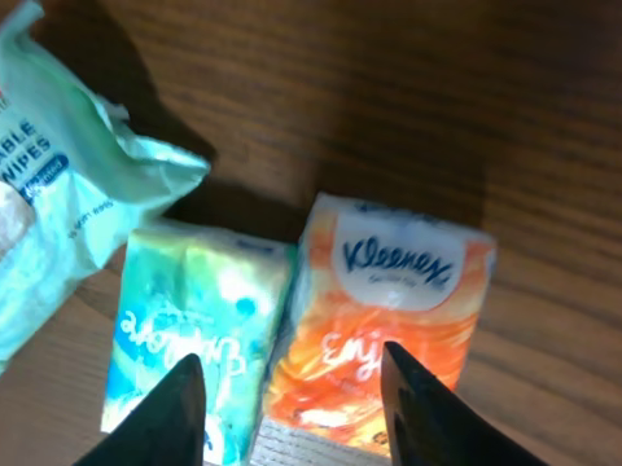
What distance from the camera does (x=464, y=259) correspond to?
0.387 ft

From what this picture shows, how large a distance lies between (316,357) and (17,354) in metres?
0.131

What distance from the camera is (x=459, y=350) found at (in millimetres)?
123

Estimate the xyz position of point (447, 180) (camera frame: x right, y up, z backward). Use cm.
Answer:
(4.5, 1.7, -14.2)

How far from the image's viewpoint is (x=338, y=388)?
0.125 meters

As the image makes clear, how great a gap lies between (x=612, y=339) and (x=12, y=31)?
8.31 inches

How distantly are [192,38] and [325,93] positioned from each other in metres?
0.050

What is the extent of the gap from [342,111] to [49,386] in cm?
16.1

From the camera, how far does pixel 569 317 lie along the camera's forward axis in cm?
14.6

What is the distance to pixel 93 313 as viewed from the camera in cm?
16.0

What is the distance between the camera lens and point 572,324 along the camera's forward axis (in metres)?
0.147

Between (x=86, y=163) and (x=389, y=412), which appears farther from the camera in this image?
(x=86, y=163)

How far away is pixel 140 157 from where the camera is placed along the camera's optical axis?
0.432 feet

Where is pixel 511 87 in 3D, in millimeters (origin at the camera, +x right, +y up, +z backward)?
(63, 46, -136)

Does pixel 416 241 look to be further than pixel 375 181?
No

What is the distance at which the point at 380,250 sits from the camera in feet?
0.384

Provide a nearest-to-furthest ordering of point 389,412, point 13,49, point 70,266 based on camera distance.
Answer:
point 389,412
point 13,49
point 70,266

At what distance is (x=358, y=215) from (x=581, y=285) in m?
0.082

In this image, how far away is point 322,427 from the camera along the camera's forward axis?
0.127 metres

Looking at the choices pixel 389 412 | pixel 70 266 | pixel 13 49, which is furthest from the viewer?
pixel 70 266

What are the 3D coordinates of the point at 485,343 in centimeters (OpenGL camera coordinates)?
(6.0, -3.8, -15.0)

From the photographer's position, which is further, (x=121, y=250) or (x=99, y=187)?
(x=121, y=250)

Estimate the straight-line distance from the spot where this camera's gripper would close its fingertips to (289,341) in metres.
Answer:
0.033

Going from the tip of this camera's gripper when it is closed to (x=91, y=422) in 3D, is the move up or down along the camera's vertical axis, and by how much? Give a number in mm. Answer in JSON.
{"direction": "down", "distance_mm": 45}

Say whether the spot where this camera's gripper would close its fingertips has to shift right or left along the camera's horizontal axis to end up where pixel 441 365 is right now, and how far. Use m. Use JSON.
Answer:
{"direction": "right", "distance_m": 0.044}

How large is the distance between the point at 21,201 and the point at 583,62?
174 millimetres

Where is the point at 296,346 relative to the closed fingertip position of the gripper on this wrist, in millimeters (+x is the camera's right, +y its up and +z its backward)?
(3, 0, -32)
